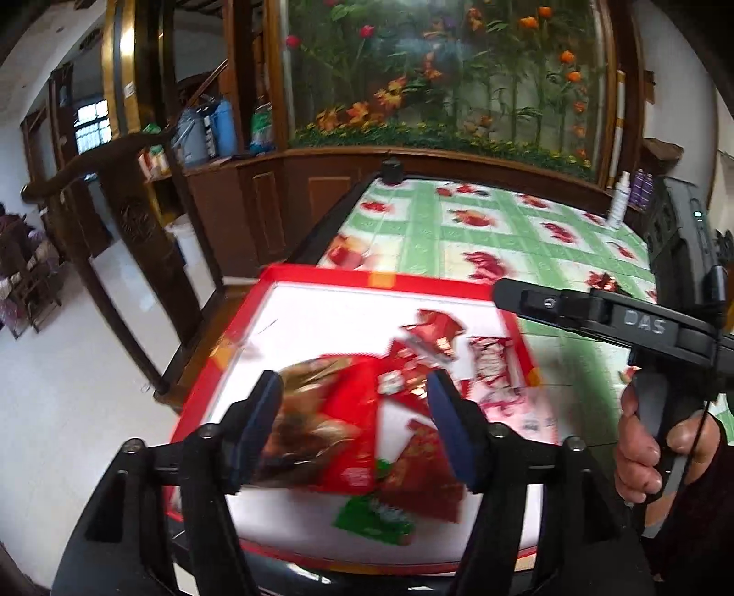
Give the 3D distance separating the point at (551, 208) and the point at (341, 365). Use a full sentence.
In the real scene, the point at (551, 208) and the point at (341, 365) are separated by 0.720 meters, point to point.
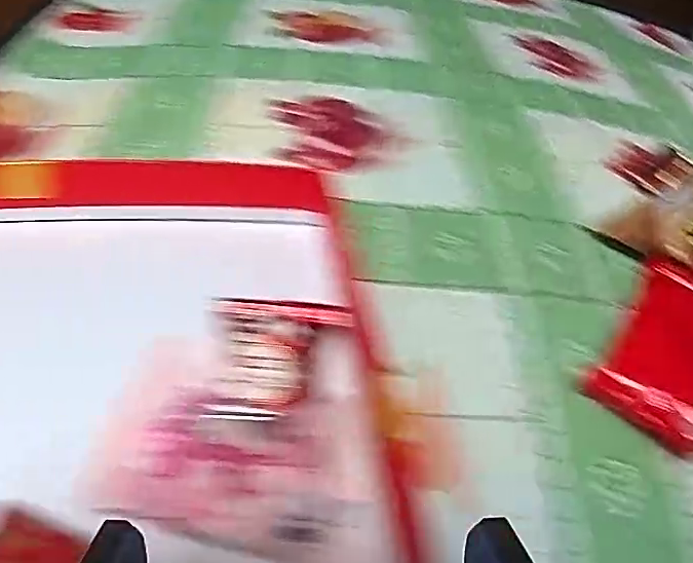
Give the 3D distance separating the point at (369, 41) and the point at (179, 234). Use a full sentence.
In the real scene, the point at (369, 41) and the point at (179, 234) are separated by 0.289 meters, point to point.
